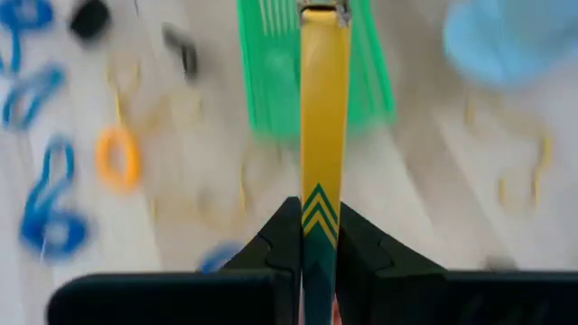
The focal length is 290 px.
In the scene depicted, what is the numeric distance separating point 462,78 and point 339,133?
11.36 inches

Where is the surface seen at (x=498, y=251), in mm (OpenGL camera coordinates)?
(179, -78, -248)

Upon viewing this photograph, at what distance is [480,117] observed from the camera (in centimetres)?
28.0

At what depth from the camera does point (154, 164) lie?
10.94 inches

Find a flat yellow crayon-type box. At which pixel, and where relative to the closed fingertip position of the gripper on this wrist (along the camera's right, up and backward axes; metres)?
(322, 107), offset (-0.003, 0.030, 0.046)

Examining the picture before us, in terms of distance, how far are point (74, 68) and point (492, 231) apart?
1.433 ft

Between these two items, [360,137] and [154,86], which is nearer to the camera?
[360,137]

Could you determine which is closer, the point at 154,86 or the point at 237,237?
the point at 237,237

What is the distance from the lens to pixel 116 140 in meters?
0.28

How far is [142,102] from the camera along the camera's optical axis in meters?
0.29

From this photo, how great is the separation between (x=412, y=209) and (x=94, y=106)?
32.4cm

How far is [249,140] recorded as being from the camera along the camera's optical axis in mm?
281

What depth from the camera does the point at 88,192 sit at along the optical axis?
0.27 m

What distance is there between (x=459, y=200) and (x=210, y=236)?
22.3cm

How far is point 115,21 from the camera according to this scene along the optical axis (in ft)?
1.05

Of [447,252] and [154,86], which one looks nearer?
[447,252]

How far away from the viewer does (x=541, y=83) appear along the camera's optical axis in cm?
28.6

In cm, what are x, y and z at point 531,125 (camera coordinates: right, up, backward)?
(23.1, 3.3, -27.5)
